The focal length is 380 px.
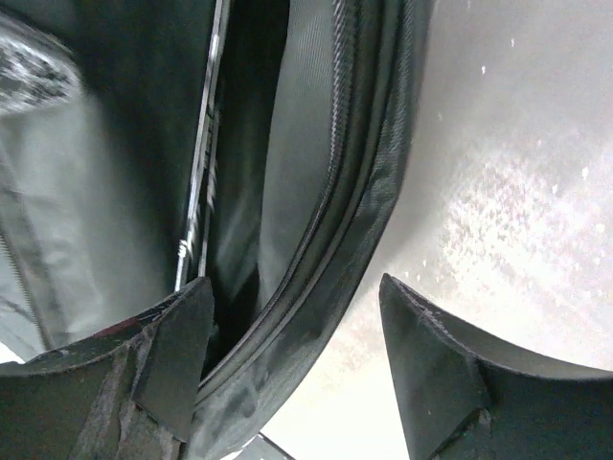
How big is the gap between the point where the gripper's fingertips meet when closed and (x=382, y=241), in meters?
0.095

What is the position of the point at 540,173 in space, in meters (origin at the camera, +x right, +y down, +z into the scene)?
(0.122, -0.031, 0.194)

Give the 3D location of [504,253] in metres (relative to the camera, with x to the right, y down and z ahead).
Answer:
(0.112, 0.011, 0.211)

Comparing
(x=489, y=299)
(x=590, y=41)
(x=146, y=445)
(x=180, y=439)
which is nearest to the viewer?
(x=146, y=445)

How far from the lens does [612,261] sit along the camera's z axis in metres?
0.196

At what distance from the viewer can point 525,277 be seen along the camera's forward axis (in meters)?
0.211

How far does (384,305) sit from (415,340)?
0.126 ft

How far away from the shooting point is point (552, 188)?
7.65 inches

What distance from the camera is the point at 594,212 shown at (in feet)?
0.630

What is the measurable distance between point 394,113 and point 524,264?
11.3cm

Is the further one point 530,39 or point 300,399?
point 300,399

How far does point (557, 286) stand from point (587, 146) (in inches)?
3.01

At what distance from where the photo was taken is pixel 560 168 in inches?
7.50

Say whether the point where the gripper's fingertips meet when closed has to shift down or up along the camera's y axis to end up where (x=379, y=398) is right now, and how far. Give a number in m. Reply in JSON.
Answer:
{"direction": "down", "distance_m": 0.096}

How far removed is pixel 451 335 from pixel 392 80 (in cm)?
13.3

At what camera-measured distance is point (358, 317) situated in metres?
0.249

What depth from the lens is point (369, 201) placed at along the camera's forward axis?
20.0 cm

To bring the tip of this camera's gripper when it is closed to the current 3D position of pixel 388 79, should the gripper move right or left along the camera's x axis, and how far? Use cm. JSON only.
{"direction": "right", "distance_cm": 4.2}

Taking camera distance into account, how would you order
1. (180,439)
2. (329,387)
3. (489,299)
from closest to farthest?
(180,439), (489,299), (329,387)

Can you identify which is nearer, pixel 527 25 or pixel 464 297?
pixel 527 25

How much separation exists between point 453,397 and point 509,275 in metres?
0.159

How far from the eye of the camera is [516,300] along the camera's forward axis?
21.6cm

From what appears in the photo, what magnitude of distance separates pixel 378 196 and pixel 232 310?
0.415 ft

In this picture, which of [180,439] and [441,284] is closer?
[180,439]

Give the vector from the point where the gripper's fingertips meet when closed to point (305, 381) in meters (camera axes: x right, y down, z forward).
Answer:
(0.003, 0.090, 0.128)

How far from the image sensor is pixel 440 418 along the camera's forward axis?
3.41 inches

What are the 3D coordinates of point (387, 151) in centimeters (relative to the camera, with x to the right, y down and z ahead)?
(4.2, -4.2, 19.5)
